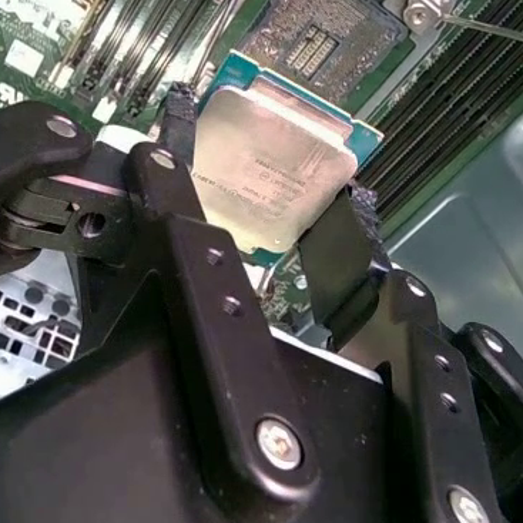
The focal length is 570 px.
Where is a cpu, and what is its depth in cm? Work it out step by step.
Position in the image: (277, 170)
Edge pixels: (195, 122), (328, 206)
Size in the image = √((328 - 195)² + (206 - 122)²) = 157 px
Actual size ≈ 4.3 cm
Distance = focal length · actual size / size in the image = 570 · 4.3 / 157 = 15.6 cm
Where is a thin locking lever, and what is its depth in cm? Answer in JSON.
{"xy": [516, 37], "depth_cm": 21.8}
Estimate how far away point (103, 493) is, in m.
0.054
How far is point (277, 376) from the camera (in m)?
0.070
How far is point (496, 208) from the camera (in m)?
0.227
